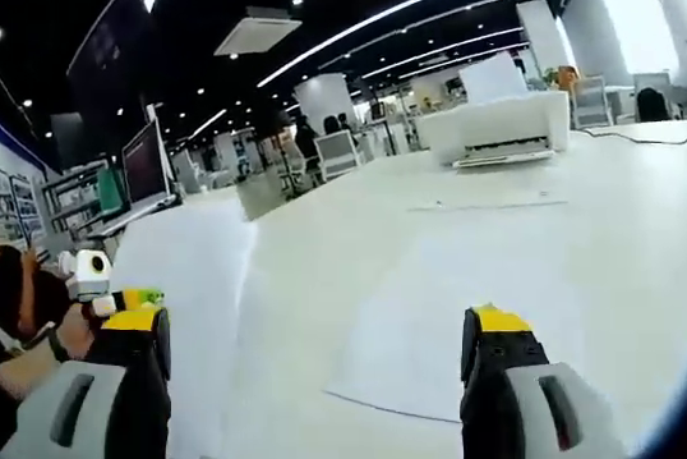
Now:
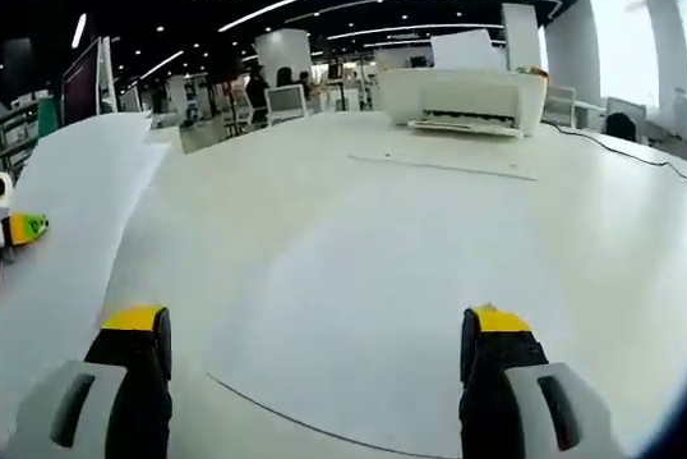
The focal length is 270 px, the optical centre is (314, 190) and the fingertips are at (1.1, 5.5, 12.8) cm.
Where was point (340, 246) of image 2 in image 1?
[411, 289]
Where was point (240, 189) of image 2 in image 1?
[321, 250]
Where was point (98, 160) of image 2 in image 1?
[206, 242]
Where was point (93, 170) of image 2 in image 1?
[203, 251]
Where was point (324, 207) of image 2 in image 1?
[395, 259]
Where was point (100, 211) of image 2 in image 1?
[218, 285]
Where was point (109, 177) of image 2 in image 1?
[220, 256]
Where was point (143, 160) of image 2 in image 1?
[243, 241]
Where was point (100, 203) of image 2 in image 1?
[216, 278]
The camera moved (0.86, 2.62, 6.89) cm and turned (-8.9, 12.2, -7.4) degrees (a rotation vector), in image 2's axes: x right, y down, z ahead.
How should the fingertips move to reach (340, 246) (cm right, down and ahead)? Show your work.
Same point in image 1: (411, 289)
Lens distortion: small
Corrected for the turn = (411, 289) rotated by (8.9, -12.2, 7.4) degrees = (338, 247)
Parallax in x = 338 - 340 = -2 px, too small to triangulate
Depth by eye ≈ 20.9 cm
Right of the camera = (x - centre x) × depth / focal length = (340 - 314) × 20.9 / 270 = 2.0 cm
Down from the camera = (y - centre y) × depth / focal length = (246 - 190) × 20.9 / 270 = 4.3 cm
Offset = (right, down, depth) - fingertips = (2.0, 4.3, 20.9) - (1.1, 5.5, 12.8) = (0.9, -1.2, 8.1) cm
Is that point where the fingertips would close? no
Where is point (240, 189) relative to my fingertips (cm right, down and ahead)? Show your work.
Same point in image 1: (321, 250)
Lens distortion: too large to triangulate
Depth by eye ≈ 35.5 cm
Right of the camera ≈ -10.0 cm
Down from the camera ≈ -0.1 cm
Offset = (right, down, depth) - fingertips = (-10.0, -0.1, 35.5) - (1.1, 5.5, 12.8) = (-11.1, -5.6, 22.7) cm
Is that point where the fingertips would close? no
